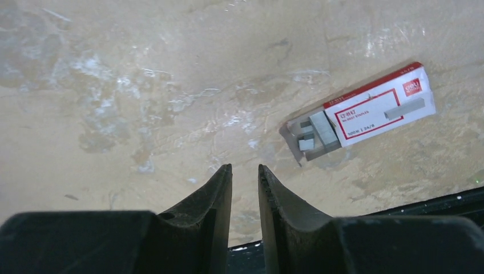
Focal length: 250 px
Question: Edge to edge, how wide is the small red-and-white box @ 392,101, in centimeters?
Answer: 3.9 cm

